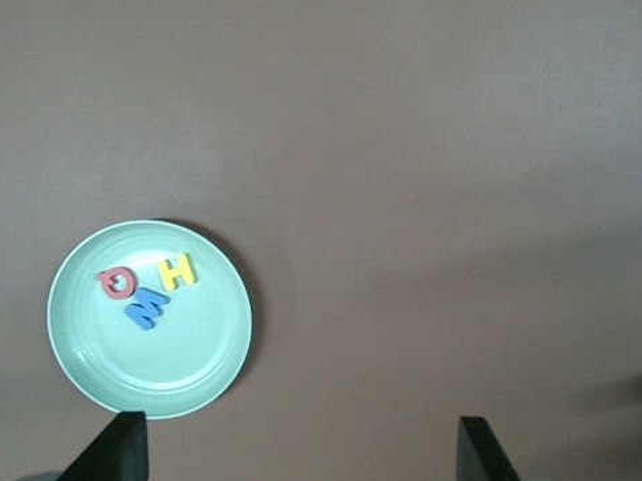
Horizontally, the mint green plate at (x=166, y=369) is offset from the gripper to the left.
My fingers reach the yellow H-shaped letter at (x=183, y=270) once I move 14.3 cm left, 0.3 cm up and 36.3 cm forward.
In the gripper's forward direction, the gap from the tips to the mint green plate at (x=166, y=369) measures 36.8 cm.
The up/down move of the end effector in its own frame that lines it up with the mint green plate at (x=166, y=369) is 10.1 cm down.
